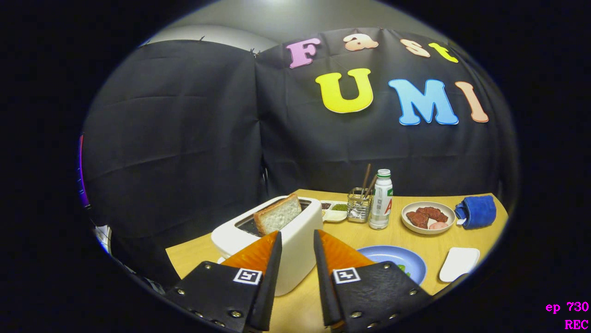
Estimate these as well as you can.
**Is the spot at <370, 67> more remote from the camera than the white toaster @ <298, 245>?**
yes

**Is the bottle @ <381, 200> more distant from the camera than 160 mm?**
yes

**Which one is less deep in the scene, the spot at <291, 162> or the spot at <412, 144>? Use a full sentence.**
Comparing the spot at <291, 162> and the spot at <412, 144>, the smaller distance from the camera belongs to the spot at <412, 144>.

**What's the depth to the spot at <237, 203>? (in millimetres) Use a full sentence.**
Looking through the camera, the spot at <237, 203> is about 834 mm away.

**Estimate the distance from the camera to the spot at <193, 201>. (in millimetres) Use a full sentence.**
The spot at <193, 201> appears at a camera distance of 619 mm.

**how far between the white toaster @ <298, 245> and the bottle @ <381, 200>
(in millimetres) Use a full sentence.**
The distance of the white toaster @ <298, 245> from the bottle @ <381, 200> is about 284 mm.

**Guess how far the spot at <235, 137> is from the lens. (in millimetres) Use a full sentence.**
The z-distance from the camera to the spot at <235, 137> is 821 mm.

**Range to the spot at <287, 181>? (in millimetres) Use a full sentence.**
The range from the camera to the spot at <287, 181> is 947 mm.

